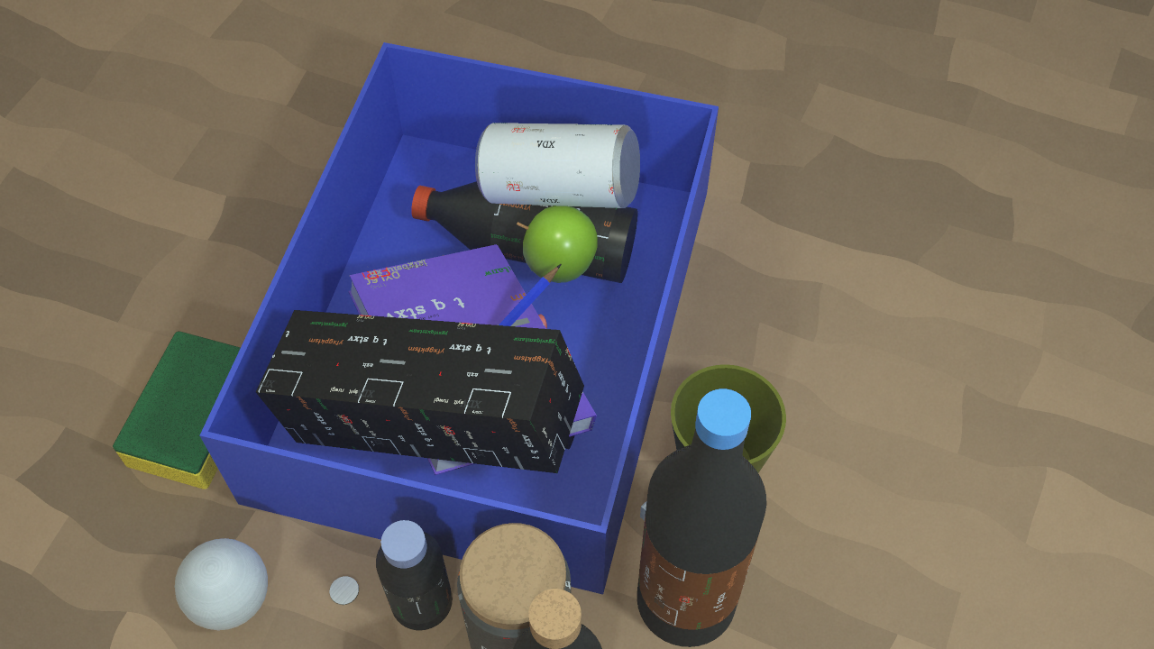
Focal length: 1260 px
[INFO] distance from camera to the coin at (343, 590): 38.0 inches
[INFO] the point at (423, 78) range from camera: 44.5 inches
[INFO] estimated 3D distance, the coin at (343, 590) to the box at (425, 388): 8.0 inches
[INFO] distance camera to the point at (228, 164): 46.9 inches
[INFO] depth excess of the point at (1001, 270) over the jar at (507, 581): 11.4 inches
